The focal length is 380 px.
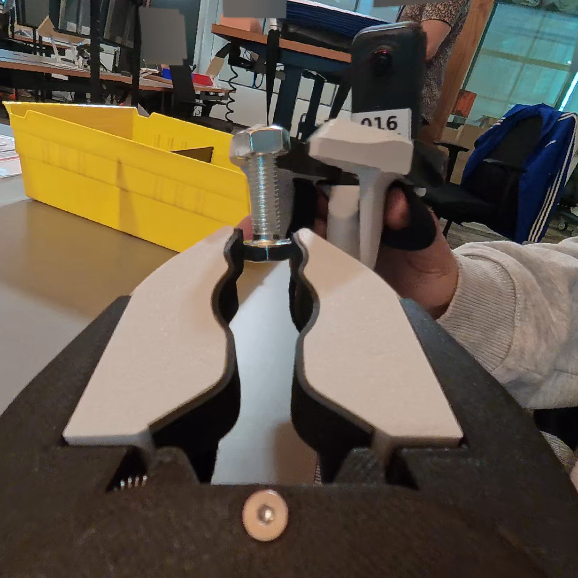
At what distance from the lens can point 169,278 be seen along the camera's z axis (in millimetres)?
99

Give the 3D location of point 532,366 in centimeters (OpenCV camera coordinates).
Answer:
(18.2, 5.7, 30.0)

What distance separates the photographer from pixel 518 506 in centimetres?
5.9

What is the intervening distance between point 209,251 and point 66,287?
24.3 centimetres

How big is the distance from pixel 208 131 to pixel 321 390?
1.736 ft

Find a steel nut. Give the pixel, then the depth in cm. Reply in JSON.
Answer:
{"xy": [266, 242], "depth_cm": 12.4}

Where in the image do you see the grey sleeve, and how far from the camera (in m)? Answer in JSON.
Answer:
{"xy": [553, 304], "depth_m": 0.305}

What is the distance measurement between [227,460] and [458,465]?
16.5 centimetres

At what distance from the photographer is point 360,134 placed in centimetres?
13.7

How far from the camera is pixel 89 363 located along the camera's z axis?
0.250ft

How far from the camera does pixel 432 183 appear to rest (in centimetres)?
19.1

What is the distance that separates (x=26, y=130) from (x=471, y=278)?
0.44 metres

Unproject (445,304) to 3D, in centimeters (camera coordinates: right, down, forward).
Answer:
(10.6, 0.9, 26.5)

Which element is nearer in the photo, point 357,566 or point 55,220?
point 357,566

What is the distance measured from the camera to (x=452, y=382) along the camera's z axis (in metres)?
0.08

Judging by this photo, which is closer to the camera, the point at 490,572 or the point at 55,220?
the point at 490,572

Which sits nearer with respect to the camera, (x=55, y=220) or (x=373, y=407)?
(x=373, y=407)

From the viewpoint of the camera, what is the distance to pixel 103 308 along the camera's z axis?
284 millimetres

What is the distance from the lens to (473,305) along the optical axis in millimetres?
283

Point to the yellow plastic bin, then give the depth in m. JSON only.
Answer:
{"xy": [124, 173], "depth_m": 0.354}
